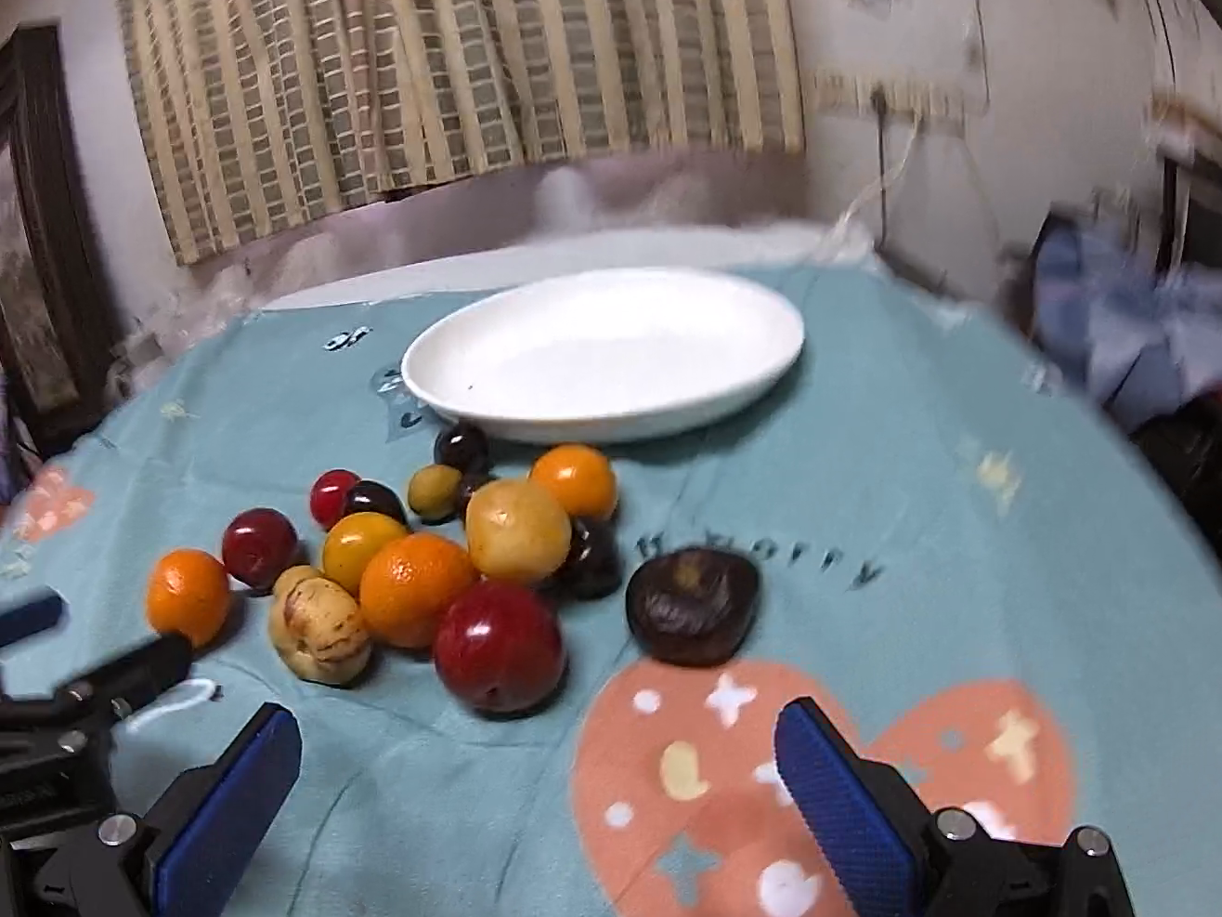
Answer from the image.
Query: Quick check: width of the red plum?
Result: 1.6 inches.
Query: How wide should I open the fingers to get around the dark wrinkled fruit?
Result: 1.7 inches.
Query: In this picture, how far from the camera is the big orange?
Result: 8.4 inches.
Query: What's the depth to the dark wrinkled fruit?
Result: 7.0 inches.
Query: Compute the depth of the empty white plate in camera coordinates.
Result: 14.8 inches.
Query: Give the depth of the red plum relative to the camera.
Result: 6.6 inches.
Query: What is the direct line distance between the empty white plate @ column 604, row 355 and the dark wrinkled fruit @ column 693, row 606?
Result: 9.7 inches.
